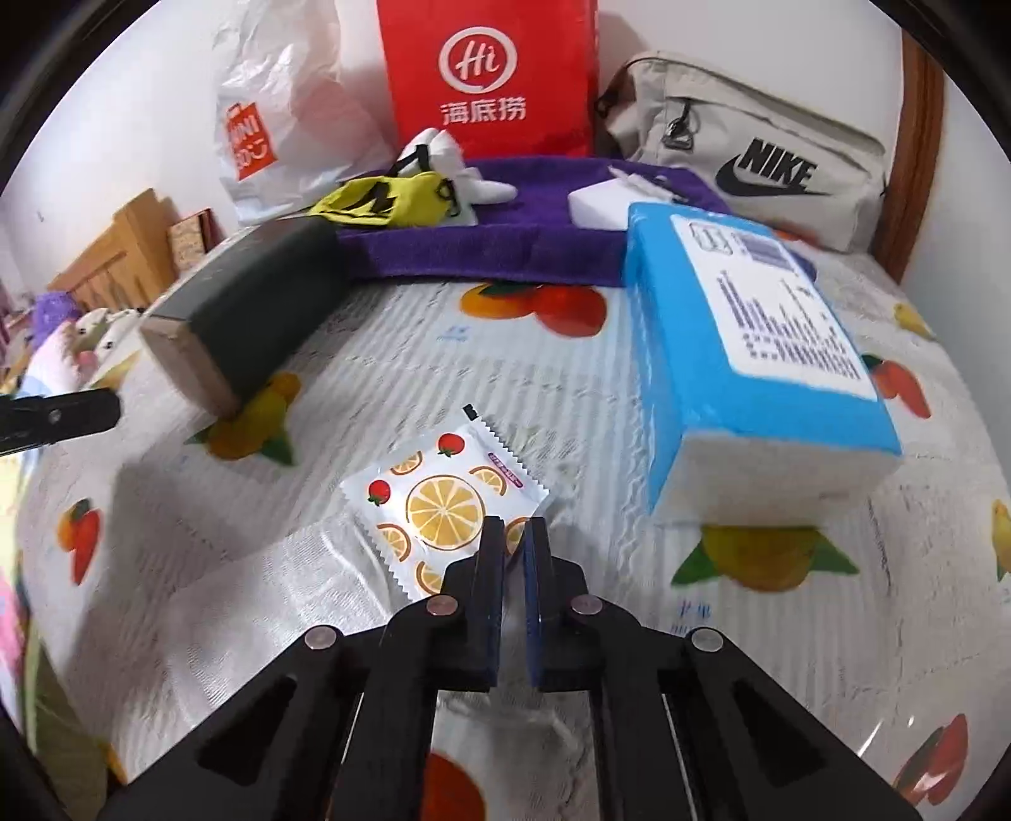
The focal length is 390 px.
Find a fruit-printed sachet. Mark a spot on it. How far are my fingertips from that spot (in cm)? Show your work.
Where the fingertips would meet: pixel (517, 536), depth ≈ 12.9 cm
Fruit-printed sachet: pixel (423, 503), depth ≈ 13.3 cm
Ahead = object depth - fingertip depth = 13.3 - 12.9 = 0.4 cm
Right of the fingertips ≈ -3.3 cm
Down from the fingertips ≈ -1.1 cm
Distance = sqrt(ahead^2 + right^2 + down^2) = sqrt(0.4^2 + (-3.3)^2 + (-1.1)^2) = 3.5 cm
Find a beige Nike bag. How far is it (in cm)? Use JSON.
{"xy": [802, 172], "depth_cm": 25.3}
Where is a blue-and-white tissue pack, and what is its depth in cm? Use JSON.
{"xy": [766, 420], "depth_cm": 8.6}
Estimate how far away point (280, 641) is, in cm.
10.4
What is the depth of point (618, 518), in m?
0.131
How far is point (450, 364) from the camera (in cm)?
18.5
